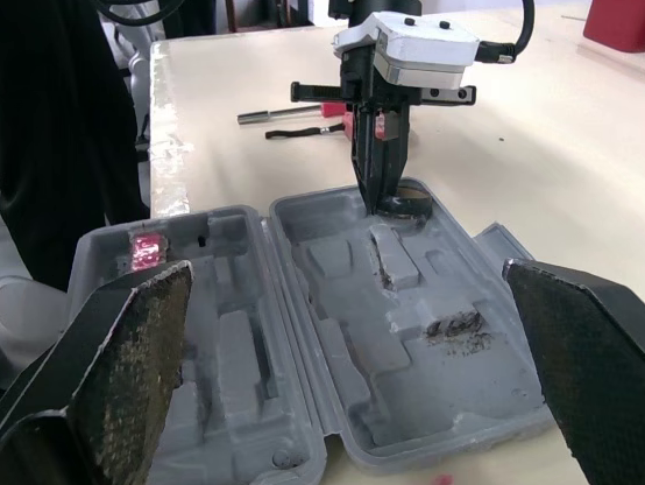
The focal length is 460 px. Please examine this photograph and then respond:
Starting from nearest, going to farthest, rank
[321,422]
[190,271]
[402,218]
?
[190,271] → [321,422] → [402,218]

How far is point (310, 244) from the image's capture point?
30.8 cm

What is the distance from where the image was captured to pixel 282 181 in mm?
394

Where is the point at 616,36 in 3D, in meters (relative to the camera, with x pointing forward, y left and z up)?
(0.608, -0.388, 0.271)

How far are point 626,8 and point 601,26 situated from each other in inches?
1.47

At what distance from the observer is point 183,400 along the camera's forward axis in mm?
214

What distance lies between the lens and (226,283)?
0.941 feet

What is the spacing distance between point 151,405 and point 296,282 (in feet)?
0.632

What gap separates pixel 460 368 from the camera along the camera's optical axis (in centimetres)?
23.0

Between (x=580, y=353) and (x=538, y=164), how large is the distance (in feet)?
1.215

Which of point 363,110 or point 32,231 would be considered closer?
point 363,110

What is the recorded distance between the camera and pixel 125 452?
63 mm

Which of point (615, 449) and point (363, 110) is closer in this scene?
point (615, 449)

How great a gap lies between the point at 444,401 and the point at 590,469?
0.150 m

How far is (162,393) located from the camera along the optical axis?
7.8 cm

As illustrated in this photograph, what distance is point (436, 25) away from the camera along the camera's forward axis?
23.0 centimetres

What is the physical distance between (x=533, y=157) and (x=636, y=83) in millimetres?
257

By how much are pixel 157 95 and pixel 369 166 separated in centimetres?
37.4

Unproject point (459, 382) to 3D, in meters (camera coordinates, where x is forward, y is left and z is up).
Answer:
(0.224, -0.067, -0.069)

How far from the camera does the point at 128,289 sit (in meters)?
0.070

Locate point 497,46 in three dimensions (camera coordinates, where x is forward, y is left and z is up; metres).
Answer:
(0.239, -0.091, 0.102)

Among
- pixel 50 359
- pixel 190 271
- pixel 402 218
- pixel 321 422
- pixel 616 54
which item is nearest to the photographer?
pixel 50 359

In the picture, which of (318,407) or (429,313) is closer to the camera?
(318,407)
